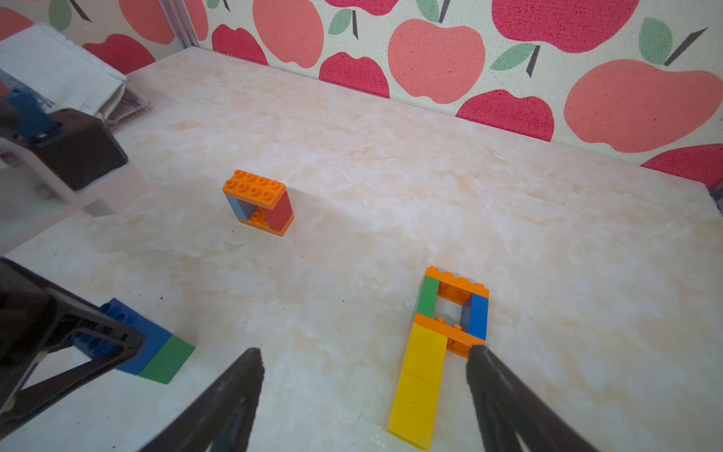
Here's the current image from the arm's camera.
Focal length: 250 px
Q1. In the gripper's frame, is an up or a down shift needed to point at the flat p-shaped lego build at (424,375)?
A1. down

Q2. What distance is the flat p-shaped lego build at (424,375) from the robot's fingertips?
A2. 14.4 centimetres

